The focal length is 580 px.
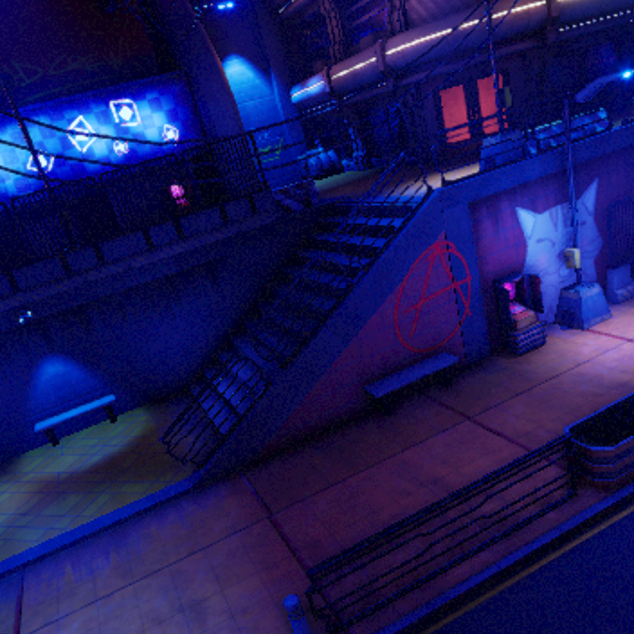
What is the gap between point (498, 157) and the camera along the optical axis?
1595 cm

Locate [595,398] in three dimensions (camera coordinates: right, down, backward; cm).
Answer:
(602, 184, -1238)

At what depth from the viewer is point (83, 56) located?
22873 mm

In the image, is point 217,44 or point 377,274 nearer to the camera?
point 377,274

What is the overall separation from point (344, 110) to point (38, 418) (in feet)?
64.7

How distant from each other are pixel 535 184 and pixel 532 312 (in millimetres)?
3356

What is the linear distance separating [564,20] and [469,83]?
3576 millimetres

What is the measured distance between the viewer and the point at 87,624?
9.55m

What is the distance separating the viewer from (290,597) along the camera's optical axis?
7.53m

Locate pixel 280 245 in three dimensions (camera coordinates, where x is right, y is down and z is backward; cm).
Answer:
(-124, -224, -1964)

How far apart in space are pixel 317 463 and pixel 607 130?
11.9 meters

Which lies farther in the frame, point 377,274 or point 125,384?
point 125,384

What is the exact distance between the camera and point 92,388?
17.9 m

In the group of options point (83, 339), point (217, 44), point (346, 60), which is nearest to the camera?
point (83, 339)

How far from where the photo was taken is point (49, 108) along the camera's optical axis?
72.2 feet

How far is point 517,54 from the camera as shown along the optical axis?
21.9 metres

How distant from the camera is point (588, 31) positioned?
2209 cm

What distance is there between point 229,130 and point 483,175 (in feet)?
41.6

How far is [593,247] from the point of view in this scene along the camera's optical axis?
17.0 metres

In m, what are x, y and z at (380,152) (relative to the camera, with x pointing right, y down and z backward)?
(2.97, -7.46, -27.97)

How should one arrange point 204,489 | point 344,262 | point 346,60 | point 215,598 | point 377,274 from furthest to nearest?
point 346,60, point 344,262, point 377,274, point 204,489, point 215,598

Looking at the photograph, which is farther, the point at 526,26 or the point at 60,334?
the point at 526,26

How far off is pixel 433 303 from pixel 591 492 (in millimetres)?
6356
